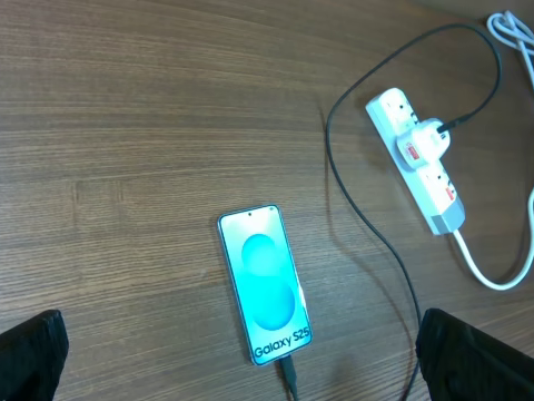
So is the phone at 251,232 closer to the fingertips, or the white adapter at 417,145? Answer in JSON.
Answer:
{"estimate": "phone"}
